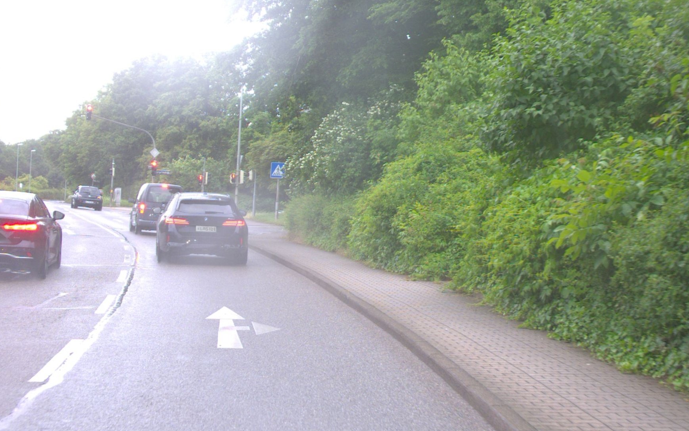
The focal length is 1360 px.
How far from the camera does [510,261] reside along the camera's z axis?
52.6 ft

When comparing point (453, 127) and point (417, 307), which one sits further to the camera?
point (453, 127)

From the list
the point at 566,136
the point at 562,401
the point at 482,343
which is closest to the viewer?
the point at 562,401

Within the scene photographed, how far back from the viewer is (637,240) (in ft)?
38.8

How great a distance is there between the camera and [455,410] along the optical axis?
383 inches

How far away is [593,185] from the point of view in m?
13.2

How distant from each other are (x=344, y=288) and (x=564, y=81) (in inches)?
247

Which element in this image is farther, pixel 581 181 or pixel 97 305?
pixel 97 305

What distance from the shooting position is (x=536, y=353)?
12.4m

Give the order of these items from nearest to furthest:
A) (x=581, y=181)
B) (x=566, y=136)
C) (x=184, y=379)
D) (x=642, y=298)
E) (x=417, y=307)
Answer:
(x=184, y=379) → (x=642, y=298) → (x=581, y=181) → (x=566, y=136) → (x=417, y=307)

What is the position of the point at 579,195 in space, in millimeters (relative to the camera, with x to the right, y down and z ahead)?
(2476, -208, 14344)

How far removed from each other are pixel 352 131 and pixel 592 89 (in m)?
23.9

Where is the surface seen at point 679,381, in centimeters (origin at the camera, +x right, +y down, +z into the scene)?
(261, 129, 1058)

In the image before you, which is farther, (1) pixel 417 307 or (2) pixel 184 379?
(1) pixel 417 307

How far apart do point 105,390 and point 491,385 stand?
2933mm

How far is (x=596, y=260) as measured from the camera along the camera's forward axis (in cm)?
1331

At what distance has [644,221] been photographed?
1218 cm

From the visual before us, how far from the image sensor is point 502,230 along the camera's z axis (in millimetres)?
17930

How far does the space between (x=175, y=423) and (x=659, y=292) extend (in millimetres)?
4395

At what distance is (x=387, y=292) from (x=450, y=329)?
207 inches

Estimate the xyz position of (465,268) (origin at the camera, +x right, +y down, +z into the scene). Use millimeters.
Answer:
(2085, 910, 23504)

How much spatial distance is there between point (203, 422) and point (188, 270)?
16561 mm

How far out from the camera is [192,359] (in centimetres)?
1222
